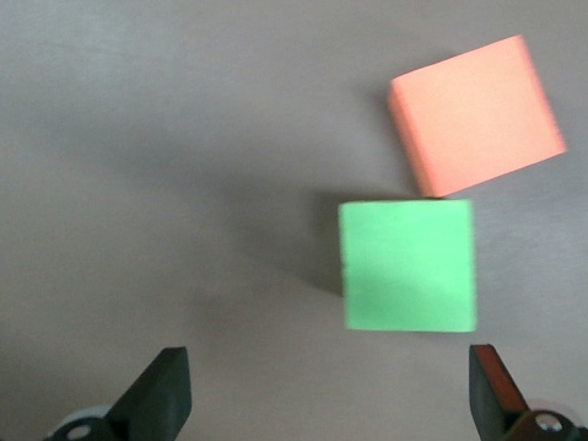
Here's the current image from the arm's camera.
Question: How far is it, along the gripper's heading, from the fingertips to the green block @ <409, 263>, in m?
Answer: For the fingertips to be even with the green block @ <409, 263>, the arm must advance 0.053 metres.

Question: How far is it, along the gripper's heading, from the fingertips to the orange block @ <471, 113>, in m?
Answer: For the fingertips to be even with the orange block @ <471, 113>, the arm must advance 0.062 metres.

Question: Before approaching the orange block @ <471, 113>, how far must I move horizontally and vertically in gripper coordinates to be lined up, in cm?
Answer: The alignment correction needed for the orange block @ <471, 113> in the tool frame is 6.2 centimetres to the right and 8.3 centimetres up.

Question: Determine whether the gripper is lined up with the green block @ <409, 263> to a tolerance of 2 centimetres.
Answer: no

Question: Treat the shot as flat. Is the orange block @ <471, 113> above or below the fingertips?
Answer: The orange block @ <471, 113> appears above the fingertips in the shot.

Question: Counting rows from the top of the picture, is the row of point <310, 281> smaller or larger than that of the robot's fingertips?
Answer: The row number is smaller for point <310, 281>.

